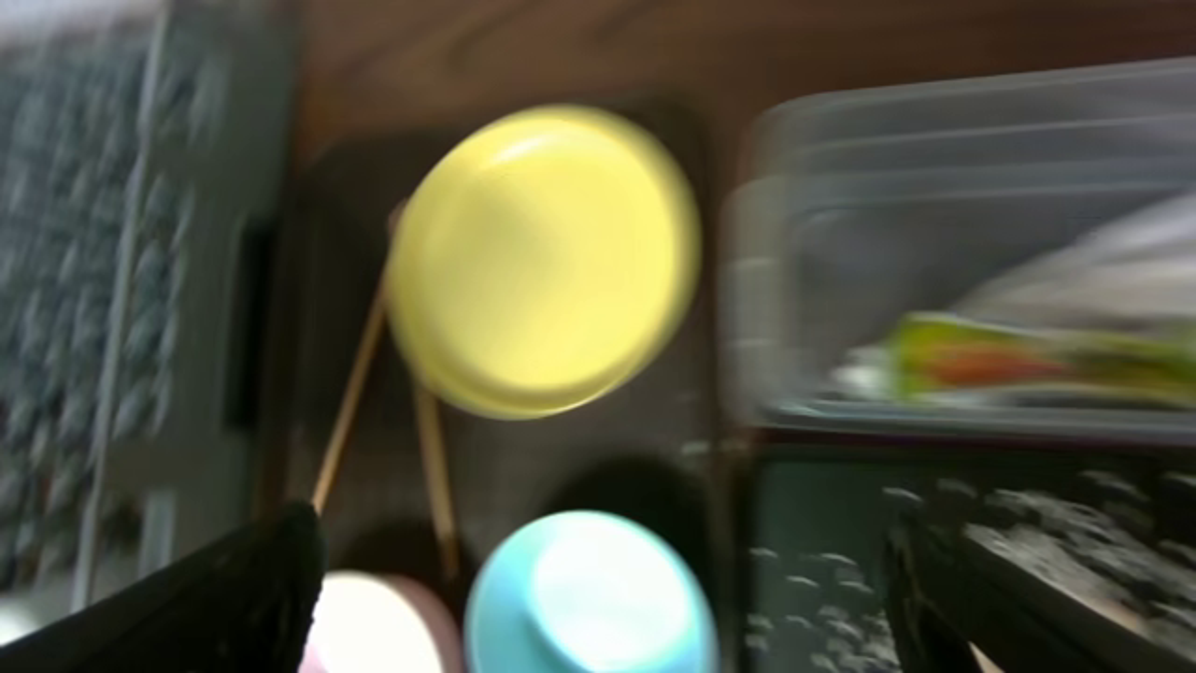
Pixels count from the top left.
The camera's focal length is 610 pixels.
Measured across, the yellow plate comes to 19.9 cm.
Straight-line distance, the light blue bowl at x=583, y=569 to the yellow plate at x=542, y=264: 18.1 cm.
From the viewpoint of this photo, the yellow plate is 37.8 cm away.
